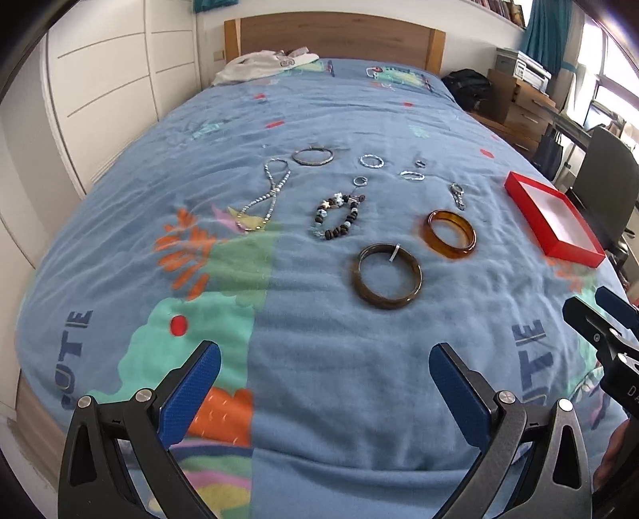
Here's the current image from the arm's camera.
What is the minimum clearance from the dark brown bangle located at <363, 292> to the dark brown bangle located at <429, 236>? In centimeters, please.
6.0
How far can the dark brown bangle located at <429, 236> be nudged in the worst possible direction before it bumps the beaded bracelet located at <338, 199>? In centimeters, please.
8.2
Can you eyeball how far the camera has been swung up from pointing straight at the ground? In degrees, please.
39
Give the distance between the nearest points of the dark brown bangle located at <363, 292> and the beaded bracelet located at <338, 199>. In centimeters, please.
4.6
